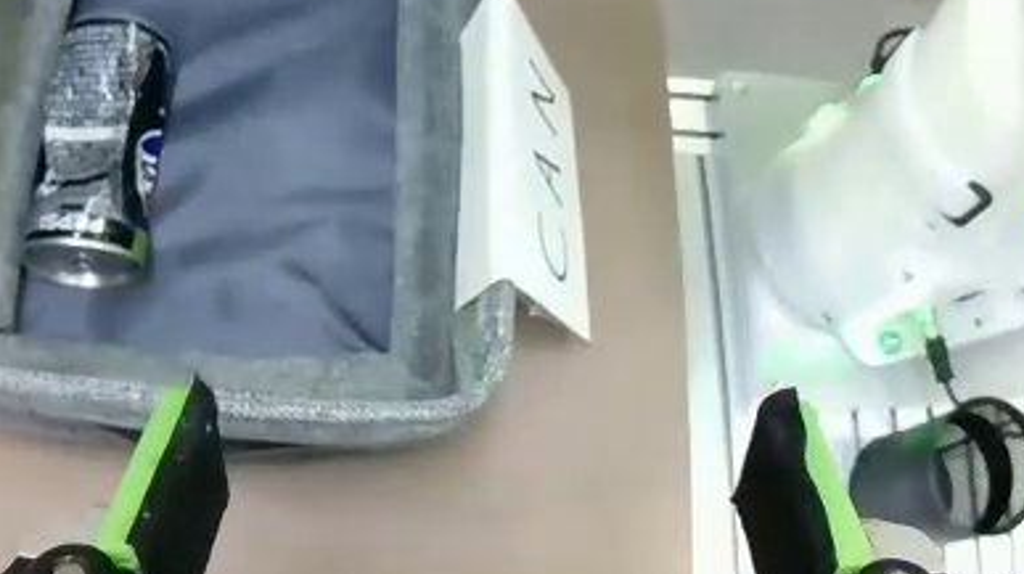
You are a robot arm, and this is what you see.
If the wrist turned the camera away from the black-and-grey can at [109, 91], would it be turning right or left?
right
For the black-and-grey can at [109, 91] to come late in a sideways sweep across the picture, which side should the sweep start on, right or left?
right
